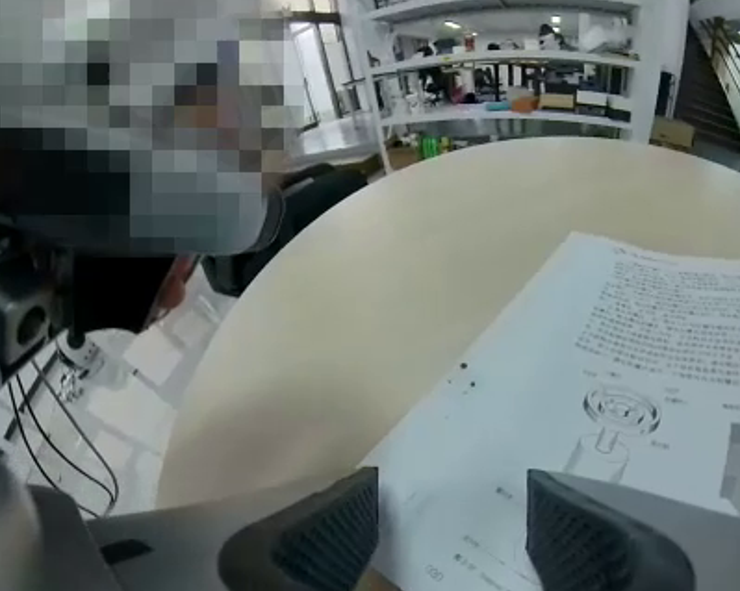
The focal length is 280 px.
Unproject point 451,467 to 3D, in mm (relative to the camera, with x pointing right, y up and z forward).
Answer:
(31, -73, 101)

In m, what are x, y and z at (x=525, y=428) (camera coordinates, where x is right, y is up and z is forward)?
(0.066, -0.059, 0.100)

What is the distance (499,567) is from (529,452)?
0.160 ft

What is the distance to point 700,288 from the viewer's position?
109mm

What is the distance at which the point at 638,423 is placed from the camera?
3.03 inches

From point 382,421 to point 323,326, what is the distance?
0.090m

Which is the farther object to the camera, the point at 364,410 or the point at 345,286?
the point at 345,286

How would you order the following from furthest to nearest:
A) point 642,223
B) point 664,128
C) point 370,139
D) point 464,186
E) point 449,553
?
point 370,139
point 664,128
point 464,186
point 642,223
point 449,553

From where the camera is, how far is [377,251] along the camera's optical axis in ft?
0.849

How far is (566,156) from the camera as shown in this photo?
1.158 ft

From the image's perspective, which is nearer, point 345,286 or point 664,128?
point 345,286

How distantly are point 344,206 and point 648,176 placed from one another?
0.423 meters

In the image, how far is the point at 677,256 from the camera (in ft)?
0.454

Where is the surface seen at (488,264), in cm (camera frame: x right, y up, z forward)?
(8.7, 2.6, 19.8)

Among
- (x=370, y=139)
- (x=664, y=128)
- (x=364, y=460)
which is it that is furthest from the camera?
(x=370, y=139)

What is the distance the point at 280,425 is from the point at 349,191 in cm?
116.4

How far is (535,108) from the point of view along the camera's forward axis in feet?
5.355

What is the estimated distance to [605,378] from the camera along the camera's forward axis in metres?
0.100

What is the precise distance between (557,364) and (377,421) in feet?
0.322

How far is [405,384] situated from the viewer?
0.473 ft

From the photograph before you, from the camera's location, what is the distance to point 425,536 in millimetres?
84

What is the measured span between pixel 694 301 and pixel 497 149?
1.347ft

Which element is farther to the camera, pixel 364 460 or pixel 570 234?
pixel 570 234
